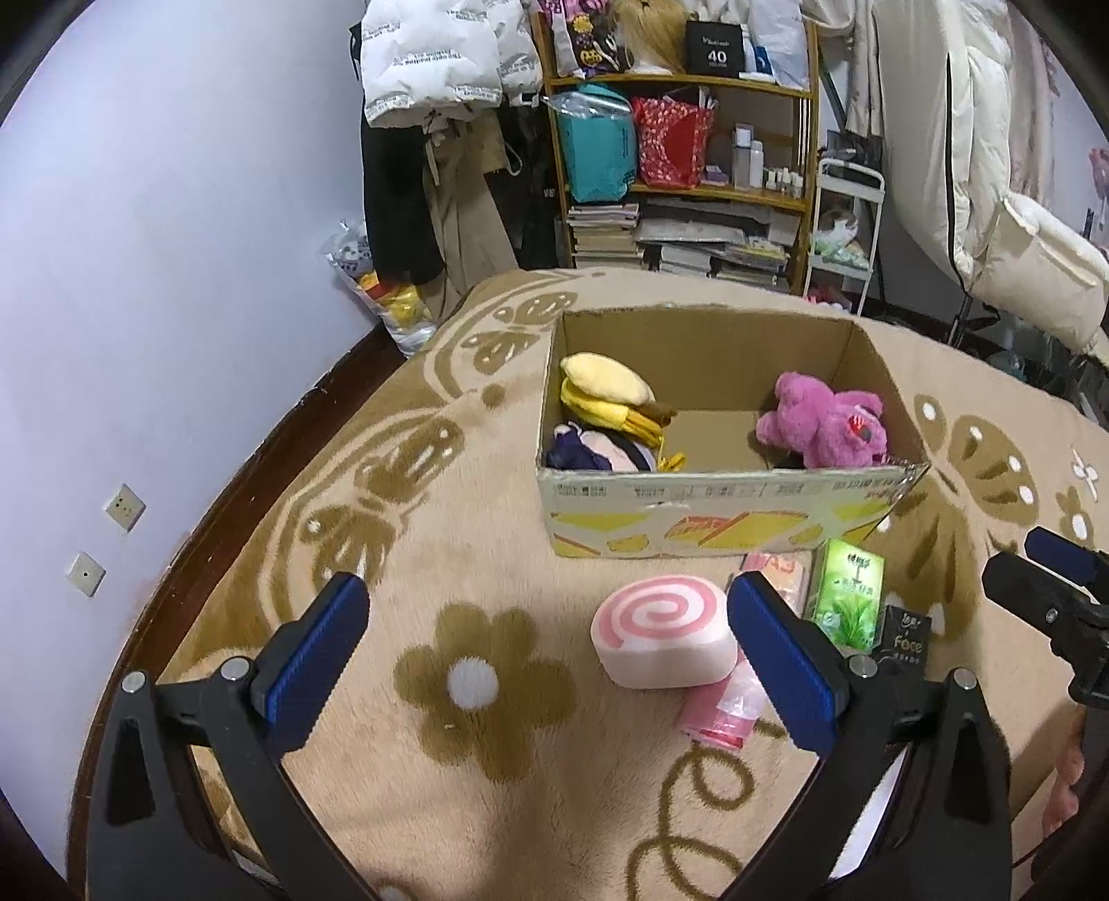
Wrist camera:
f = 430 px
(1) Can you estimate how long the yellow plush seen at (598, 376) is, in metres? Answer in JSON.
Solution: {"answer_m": 0.064}
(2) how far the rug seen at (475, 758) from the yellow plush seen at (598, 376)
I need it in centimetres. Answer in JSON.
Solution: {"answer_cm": 25.1}
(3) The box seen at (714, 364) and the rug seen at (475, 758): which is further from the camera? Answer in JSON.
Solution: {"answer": "box"}
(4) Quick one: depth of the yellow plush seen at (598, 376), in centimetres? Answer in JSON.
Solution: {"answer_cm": 26.4}
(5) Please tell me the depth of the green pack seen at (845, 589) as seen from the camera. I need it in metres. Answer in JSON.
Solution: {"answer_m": 0.224}
